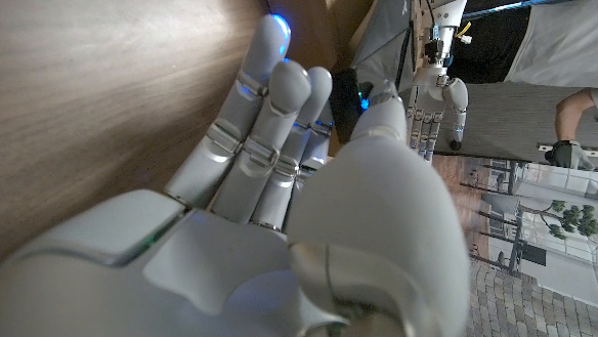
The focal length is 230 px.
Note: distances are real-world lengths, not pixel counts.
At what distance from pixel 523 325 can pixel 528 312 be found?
0.041 meters

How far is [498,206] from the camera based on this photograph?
2.765 feet

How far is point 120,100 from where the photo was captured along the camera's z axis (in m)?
0.138

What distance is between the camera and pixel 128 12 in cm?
13.5

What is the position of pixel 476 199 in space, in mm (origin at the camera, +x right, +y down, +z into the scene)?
(713, 113, 893)

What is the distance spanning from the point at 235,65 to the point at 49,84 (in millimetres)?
115

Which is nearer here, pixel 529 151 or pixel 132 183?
pixel 132 183

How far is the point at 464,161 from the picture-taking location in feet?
3.477

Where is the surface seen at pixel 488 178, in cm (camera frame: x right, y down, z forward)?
(81.7, 4.0, 95.7)

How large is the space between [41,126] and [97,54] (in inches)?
1.72

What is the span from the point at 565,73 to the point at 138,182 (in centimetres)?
154.4

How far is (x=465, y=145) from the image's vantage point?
1.904m

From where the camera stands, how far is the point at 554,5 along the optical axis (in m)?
0.898

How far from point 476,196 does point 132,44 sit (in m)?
1.139

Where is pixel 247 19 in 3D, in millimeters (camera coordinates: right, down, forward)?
(-45, -120, 200)

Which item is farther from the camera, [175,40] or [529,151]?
[529,151]

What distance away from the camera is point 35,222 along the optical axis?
11.7 centimetres

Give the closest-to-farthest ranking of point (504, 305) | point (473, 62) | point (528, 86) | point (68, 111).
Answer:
point (68, 111)
point (504, 305)
point (473, 62)
point (528, 86)

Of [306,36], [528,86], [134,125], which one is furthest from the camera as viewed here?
[528,86]

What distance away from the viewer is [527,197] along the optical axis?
0.849 metres

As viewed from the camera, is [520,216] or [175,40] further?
[520,216]

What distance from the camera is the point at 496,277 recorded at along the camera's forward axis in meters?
0.636

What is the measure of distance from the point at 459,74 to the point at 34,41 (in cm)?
144.7
